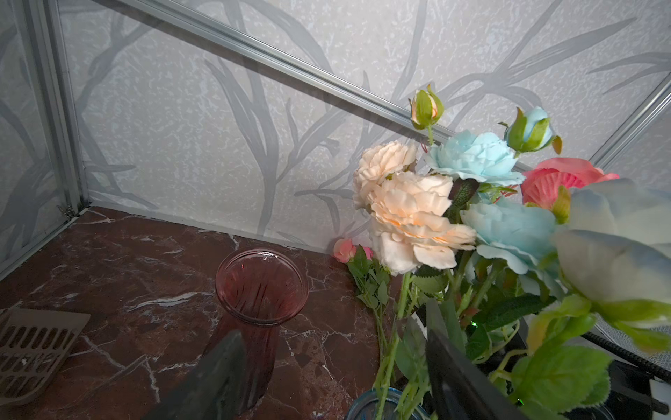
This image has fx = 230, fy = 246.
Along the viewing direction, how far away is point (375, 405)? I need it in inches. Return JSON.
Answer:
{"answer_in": 7.8}
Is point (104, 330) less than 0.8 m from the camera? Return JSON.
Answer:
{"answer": true}
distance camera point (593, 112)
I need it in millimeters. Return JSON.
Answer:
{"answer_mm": 587}
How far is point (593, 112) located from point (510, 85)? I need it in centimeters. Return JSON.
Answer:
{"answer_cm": 26.3}
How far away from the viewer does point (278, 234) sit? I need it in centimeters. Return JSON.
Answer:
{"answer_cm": 65.7}
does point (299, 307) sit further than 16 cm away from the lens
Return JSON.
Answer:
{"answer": true}
